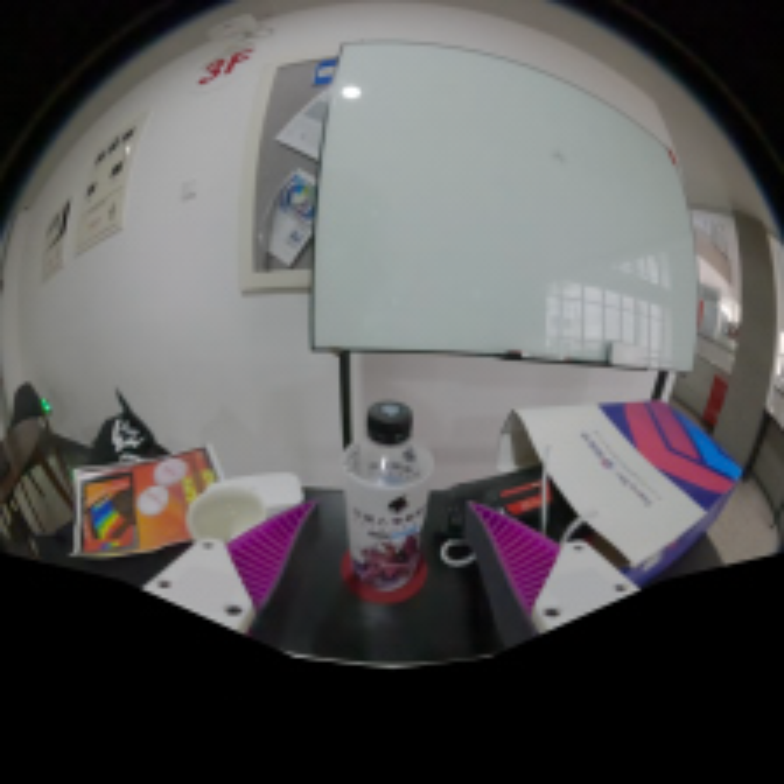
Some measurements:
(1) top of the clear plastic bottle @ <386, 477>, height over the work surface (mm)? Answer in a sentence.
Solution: It reaches 194 mm.
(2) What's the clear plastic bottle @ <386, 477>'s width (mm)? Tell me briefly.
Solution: Something like 53 mm.
